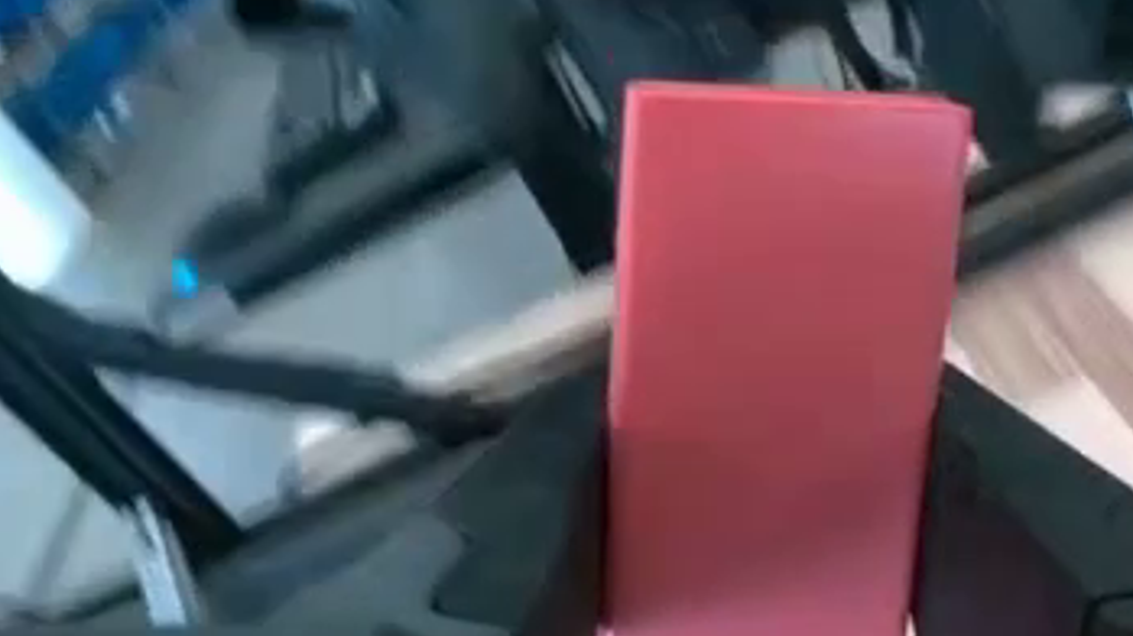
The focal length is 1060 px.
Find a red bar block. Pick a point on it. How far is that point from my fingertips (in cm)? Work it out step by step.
Where the fingertips would meet: pixel (727, 425), depth ≈ 10.9 cm
Red bar block: pixel (790, 186), depth ≈ 8.9 cm
Forward = object depth - fingertip depth = 8.9 - 10.9 = -2.0 cm
Right of the fingertips ≈ 0.3 cm
Down from the fingertips ≈ -2.4 cm
Distance = sqrt(forward^2 + right^2 + down^2) = sqrt((-2.0)^2 + 0.3^2 + (-2.4)^2) = 3.1 cm
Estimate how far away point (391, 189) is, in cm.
97.6
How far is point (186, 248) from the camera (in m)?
0.983
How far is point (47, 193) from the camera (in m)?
4.213
